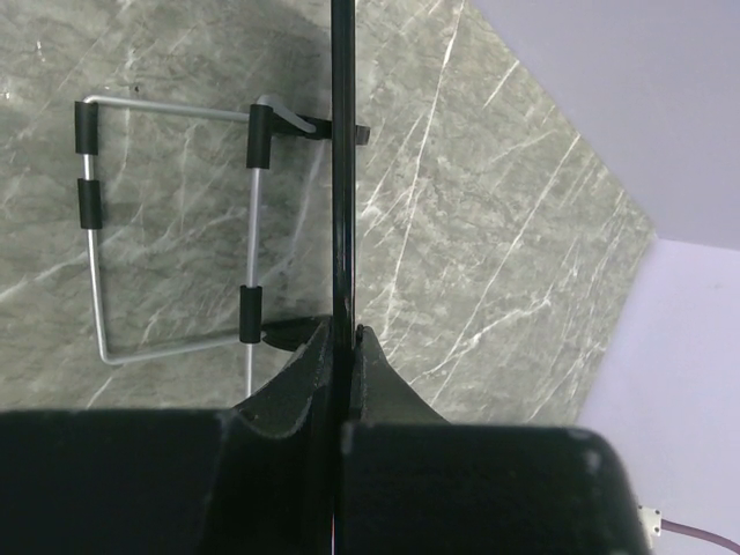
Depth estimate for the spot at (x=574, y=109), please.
about 48.7cm
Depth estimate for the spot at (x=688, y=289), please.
about 73.6cm
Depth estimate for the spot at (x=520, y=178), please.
about 48.4cm
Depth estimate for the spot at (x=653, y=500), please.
about 69.4cm
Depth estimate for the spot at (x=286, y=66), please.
about 29.7cm
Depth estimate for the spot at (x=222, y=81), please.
about 27.6cm
